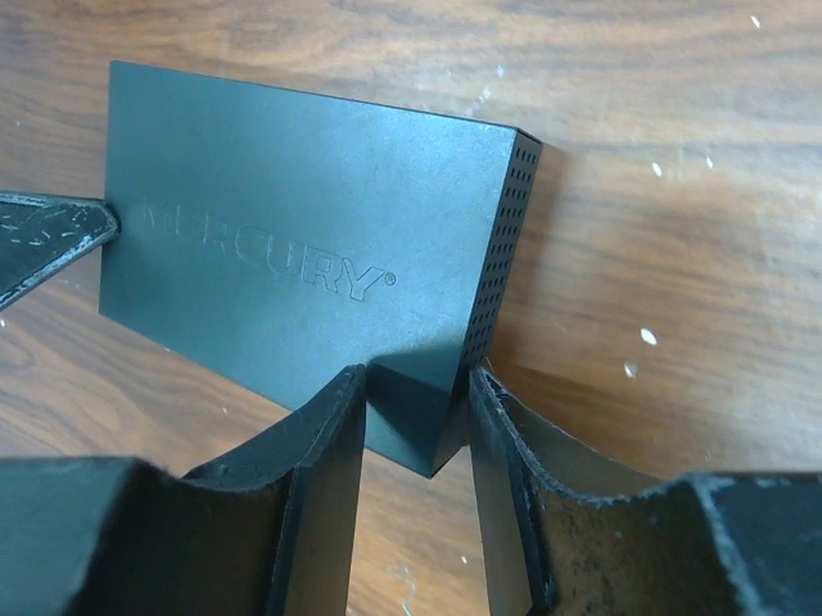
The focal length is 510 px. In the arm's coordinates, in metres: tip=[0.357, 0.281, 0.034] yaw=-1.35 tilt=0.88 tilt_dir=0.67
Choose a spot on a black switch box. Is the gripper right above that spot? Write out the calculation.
Black switch box: pixel (310, 236)
Going straight down, the gripper lands at: (416, 376)
Gap right in the image ≈ -0.031 m
Gap up in the image ≈ 0.042 m
Image right, in the arm's axes = (cos(yaw), sin(yaw)) = (cos(-1.35), sin(-1.35)) = (0.219, -0.976)
Image up, in the arm's axes = (-sin(yaw), cos(yaw)) = (0.976, 0.219)
Move = gap right × image right + gap up × image up = -0.031 × (0.219, -0.976) + 0.042 × (0.976, 0.219) = (0.034, 0.039) m
New position = tip + move = (0.357, 0.281) + (0.034, 0.039) = (0.391, 0.320) m
Distance to move = √(0.034² + 0.039²) = 0.052 m
Lined up (within 0.02 m)? 0.052 ≥ 0.02, so no
